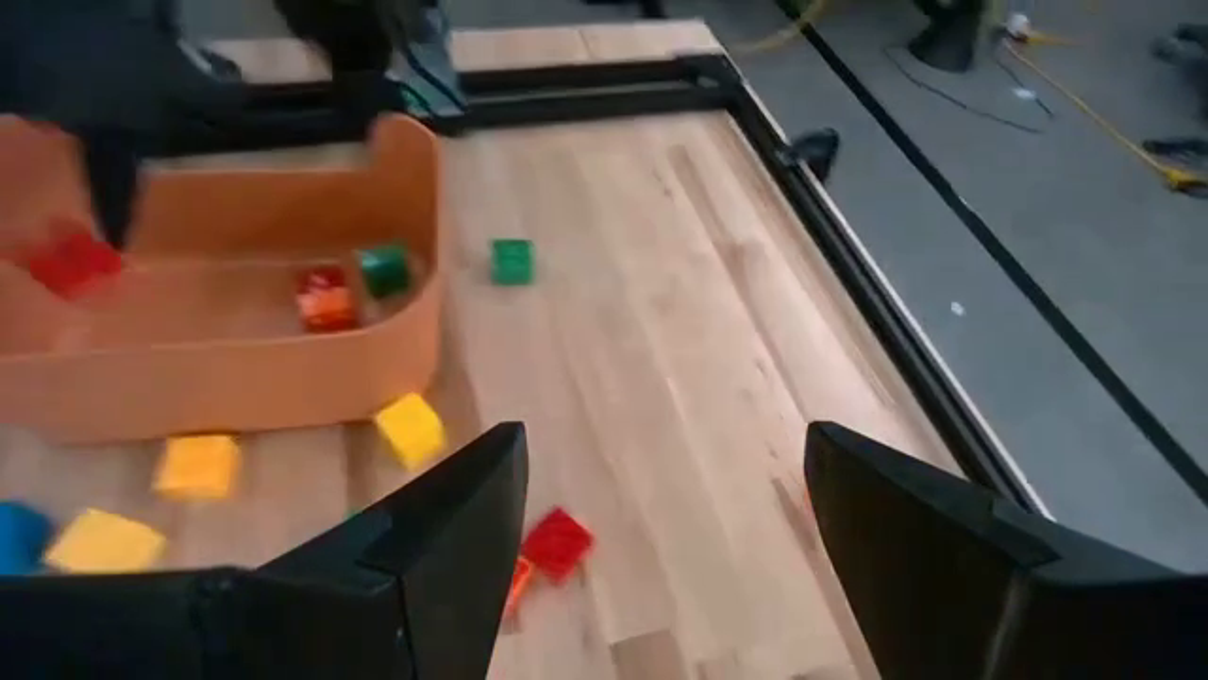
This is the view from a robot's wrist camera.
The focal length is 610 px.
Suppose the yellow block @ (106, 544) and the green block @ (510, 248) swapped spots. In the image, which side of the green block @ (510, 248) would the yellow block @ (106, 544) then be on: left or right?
Right.
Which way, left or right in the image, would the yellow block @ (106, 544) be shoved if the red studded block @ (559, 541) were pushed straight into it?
Left.
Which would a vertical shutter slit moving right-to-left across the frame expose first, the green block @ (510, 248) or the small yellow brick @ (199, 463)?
The green block.
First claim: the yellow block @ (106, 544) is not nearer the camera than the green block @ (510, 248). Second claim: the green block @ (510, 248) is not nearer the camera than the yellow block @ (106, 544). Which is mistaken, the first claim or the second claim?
The first claim.
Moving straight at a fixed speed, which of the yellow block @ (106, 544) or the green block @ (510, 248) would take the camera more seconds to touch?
The green block.
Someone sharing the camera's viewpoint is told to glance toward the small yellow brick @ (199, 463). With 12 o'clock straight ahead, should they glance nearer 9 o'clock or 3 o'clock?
9 o'clock.
